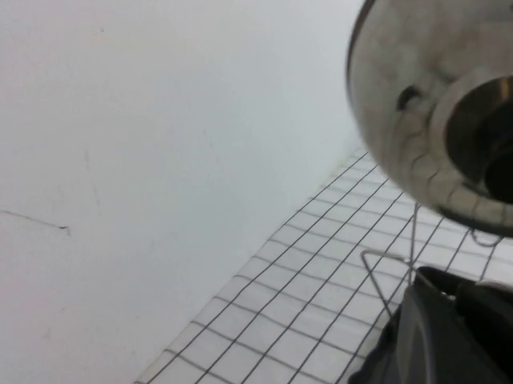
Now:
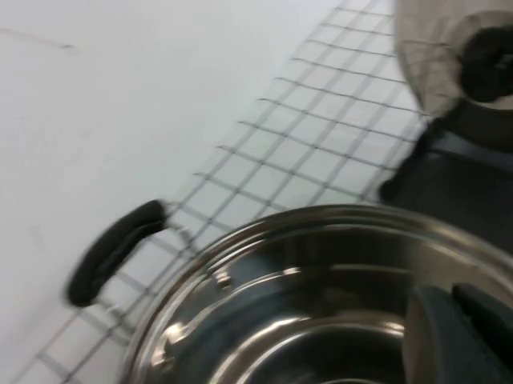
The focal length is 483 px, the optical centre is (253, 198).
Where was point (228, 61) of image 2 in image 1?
[204, 237]
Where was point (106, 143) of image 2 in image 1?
[74, 317]
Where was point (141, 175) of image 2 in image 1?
[104, 350]
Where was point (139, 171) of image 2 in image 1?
[102, 346]
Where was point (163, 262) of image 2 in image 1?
out of view
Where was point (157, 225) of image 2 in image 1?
out of view
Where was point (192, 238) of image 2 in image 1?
out of view
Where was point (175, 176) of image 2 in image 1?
[138, 350]
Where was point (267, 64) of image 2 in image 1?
[239, 239]
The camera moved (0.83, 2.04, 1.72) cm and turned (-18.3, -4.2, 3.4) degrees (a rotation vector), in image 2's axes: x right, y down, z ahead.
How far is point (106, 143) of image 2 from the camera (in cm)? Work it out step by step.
In image 1: (74, 317)
Lens distortion: small
Corrected for the turn = (74, 317) rotated by (18.3, 4.2, -3.4) degrees = (120, 168)
Shift in y = 168 - 143 = 25 px
Pixels from centre = 168 - 198 = -30 px
Depth = (focal length * move down - pixels from centre * move ahead) / shift = (483 * 2.04 - (-30) * 1.72) / 25 = (985.32 - (-51.6)) / 25 = 1036.92 / 25 = 41.5 cm
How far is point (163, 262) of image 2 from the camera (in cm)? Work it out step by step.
In image 1: out of view, so can't triangulate
Estimated depth ≈ 48.6 cm
